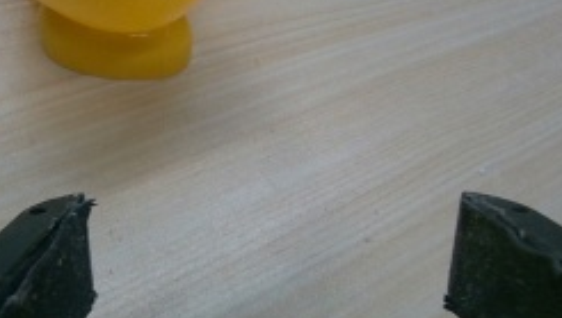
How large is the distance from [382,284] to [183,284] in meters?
0.06

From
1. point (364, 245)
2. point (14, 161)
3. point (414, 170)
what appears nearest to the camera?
point (14, 161)

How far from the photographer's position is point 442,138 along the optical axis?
0.19 metres

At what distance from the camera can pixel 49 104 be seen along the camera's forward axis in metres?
0.15

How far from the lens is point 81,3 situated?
12.1 centimetres

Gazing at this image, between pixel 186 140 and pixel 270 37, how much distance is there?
6.5 centimetres

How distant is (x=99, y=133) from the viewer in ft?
0.48

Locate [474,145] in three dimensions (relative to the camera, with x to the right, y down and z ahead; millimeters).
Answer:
(73, -5, 197)

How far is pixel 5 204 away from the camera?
0.12 meters

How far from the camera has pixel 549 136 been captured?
0.22 m

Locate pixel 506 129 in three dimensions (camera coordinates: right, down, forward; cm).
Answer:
(9.0, -1.2, 20.9)

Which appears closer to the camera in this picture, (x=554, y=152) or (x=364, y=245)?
(x=364, y=245)

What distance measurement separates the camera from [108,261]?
125 millimetres

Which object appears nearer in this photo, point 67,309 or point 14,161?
point 67,309

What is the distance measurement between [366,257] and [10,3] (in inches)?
5.81

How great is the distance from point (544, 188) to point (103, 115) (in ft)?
0.53

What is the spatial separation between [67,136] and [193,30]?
6.7 cm

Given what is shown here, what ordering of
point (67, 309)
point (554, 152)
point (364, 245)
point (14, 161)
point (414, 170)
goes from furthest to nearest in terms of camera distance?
point (554, 152) → point (414, 170) → point (364, 245) → point (14, 161) → point (67, 309)

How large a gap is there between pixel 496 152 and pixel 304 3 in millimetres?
99

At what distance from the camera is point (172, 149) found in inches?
6.00

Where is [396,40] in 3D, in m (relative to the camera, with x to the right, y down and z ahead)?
(0.049, -0.051, 0.222)

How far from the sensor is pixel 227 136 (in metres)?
0.16

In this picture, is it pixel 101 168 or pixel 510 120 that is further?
pixel 510 120
